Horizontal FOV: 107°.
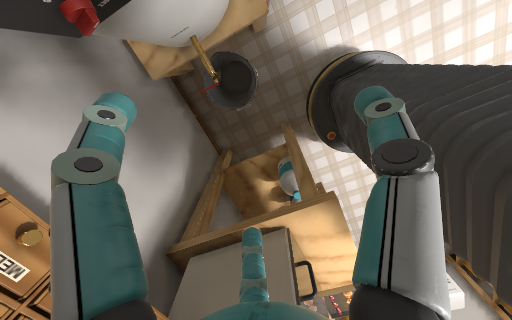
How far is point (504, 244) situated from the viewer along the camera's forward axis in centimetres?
30.6

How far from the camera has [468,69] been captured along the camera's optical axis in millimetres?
494

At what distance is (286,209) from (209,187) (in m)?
0.548

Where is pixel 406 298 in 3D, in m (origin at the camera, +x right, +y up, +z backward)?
(0.033, -0.031, -0.043)

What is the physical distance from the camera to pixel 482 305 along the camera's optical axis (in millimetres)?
1538

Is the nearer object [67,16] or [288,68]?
[67,16]

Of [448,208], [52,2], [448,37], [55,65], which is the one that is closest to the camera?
[52,2]

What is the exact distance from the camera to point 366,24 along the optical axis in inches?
42.58

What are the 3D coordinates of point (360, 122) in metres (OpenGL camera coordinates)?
(0.386, 0.138, -0.710)

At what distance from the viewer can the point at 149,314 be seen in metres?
0.046

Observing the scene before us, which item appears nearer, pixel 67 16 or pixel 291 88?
pixel 67 16

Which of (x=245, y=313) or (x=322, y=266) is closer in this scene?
(x=245, y=313)

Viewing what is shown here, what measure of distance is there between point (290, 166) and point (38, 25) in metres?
0.909

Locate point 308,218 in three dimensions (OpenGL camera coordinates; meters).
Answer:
(0.155, -0.172, -0.566)

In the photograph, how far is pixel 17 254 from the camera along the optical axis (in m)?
0.258

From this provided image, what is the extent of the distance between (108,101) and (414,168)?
0.428 ft

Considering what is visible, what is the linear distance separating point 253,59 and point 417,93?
91.4 centimetres

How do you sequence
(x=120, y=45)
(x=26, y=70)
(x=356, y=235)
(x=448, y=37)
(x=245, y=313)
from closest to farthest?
(x=245, y=313)
(x=26, y=70)
(x=120, y=45)
(x=448, y=37)
(x=356, y=235)

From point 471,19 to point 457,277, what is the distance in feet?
6.751

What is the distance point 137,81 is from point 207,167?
1.852 ft

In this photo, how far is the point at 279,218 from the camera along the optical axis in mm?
570

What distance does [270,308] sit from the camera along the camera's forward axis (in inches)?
1.16

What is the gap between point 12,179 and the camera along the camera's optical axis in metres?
0.397
